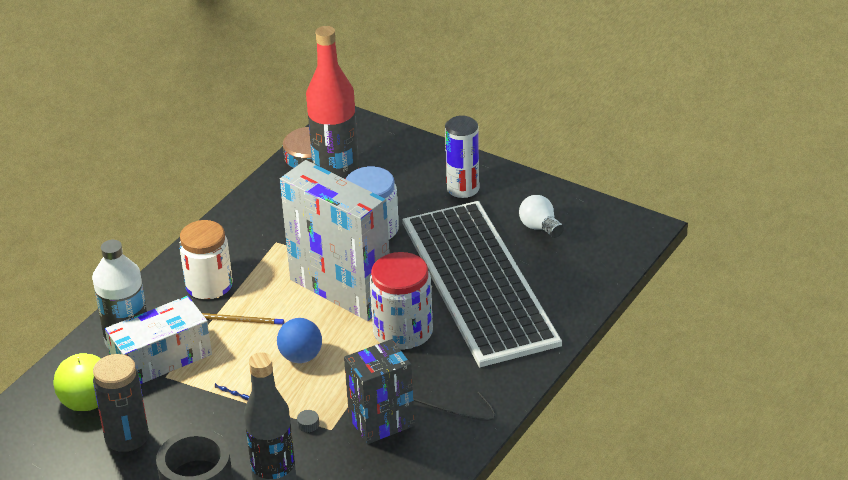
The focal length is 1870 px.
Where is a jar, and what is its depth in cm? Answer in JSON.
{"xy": [120, 403], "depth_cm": 255.5}
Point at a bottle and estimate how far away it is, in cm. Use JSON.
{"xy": [268, 425], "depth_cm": 245.5}
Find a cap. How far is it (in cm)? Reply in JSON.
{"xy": [308, 421], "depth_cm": 263.5}
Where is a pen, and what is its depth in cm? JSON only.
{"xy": [243, 319], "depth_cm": 282.0}
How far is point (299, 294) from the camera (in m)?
2.870
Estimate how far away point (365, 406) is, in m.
2.570
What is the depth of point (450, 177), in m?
3.021
